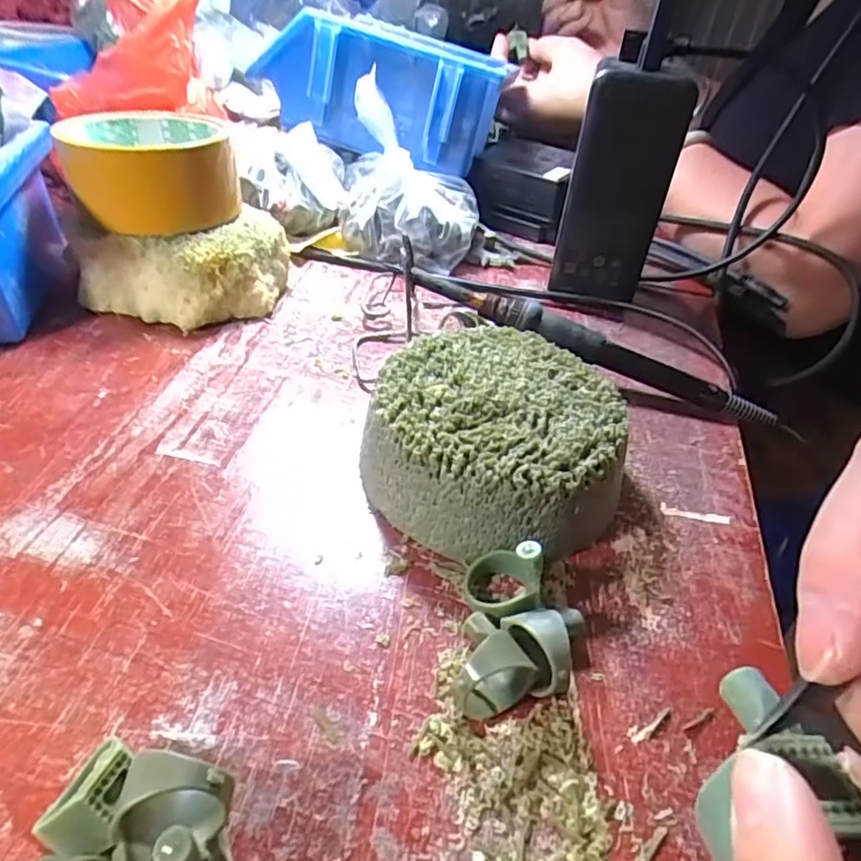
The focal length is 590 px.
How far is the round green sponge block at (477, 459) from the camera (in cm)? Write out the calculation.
Endpoints: (360, 444), (627, 444)
Actual size ≈ 11.1 cm
Size in pixels = 627 − 360 = 267 px
Depth = focal length × actual size / size in pixels = 590 × 11.1 / 267 = 24.5 cm
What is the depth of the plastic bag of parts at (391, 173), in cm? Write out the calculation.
Endpoints: (374, 66), (375, 260)
Actual size ≈ 13.2 cm
Size in pixels = √((375 − 374)² + (260 − 66)²) = 194 px
Depth = focal length × actual size / size in pixels = 590 × 13.2 / 194 = 40.1 cm
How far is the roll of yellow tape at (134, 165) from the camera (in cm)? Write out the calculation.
Endpoints: (59, 170), (237, 170)
Actual size ≈ 10.3 cm
Size in pixels = 237 − 59 = 178 px
Depth = focal length × actual size / size in pixels = 590 × 10.3 / 178 = 34.1 cm
